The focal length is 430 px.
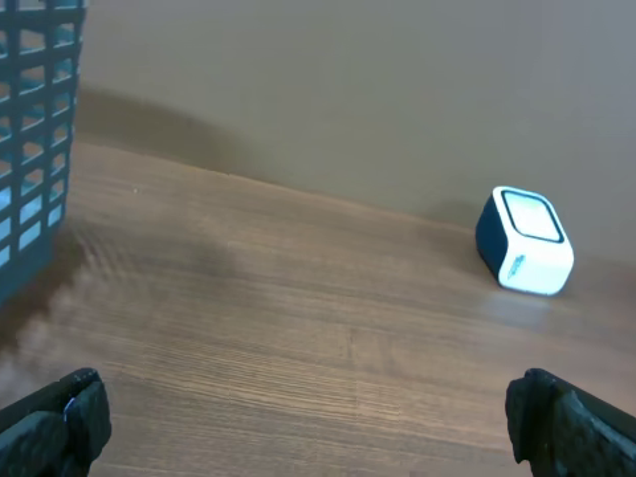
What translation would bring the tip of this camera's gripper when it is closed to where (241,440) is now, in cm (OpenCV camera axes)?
(-4.7, 9.5, 17.6)

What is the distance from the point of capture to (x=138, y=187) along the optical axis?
51.8 centimetres

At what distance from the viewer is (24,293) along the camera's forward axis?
32.9 cm

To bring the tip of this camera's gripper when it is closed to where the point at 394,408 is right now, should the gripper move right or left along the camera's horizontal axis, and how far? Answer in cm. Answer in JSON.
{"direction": "right", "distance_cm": 5.9}

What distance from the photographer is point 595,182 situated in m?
0.623

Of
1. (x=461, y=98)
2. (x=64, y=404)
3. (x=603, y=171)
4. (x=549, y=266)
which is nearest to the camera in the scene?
(x=64, y=404)

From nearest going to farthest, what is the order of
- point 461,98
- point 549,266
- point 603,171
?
point 549,266 < point 461,98 < point 603,171

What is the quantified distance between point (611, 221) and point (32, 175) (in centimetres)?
74.2

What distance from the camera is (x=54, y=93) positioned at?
10.96 inches

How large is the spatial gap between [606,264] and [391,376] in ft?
1.665

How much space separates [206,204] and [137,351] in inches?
9.58

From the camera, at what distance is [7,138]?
0.240 meters

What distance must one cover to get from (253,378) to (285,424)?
0.142ft

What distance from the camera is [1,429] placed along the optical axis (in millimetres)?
65

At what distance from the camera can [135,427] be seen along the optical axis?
261 millimetres

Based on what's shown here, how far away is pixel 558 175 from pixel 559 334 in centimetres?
26.1

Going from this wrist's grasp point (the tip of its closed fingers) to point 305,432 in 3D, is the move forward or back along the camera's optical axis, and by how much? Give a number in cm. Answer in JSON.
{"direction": "forward", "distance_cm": 19.2}

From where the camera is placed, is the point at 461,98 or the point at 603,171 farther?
the point at 603,171

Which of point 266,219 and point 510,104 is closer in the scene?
point 266,219

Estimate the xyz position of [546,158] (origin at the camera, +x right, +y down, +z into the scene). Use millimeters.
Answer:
(323, -113, 606)

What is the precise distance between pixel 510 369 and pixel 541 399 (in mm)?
349

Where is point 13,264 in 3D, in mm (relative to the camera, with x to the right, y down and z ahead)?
(-213, 18, 297)

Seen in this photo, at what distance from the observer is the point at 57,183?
32.3 cm

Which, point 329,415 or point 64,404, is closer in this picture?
point 64,404

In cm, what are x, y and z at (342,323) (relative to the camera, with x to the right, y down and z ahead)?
(2.2, 7.8, 39.4)

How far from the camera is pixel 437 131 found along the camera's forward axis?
1.929ft

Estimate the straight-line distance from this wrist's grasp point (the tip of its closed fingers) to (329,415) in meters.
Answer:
0.229
